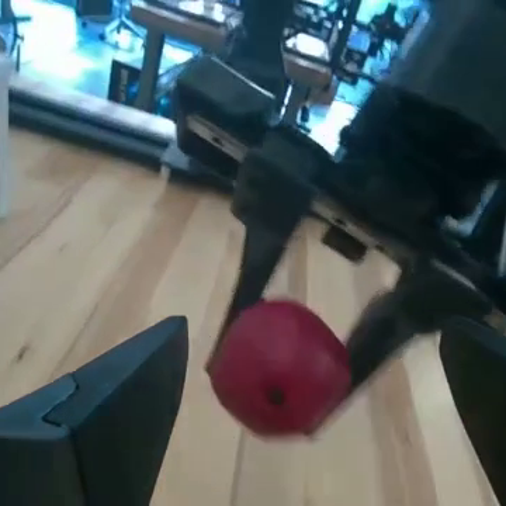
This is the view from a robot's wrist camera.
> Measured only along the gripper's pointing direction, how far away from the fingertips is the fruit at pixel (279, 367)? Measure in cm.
2.1
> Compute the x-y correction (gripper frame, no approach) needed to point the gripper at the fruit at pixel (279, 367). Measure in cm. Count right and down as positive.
(-1.1, 2.2)
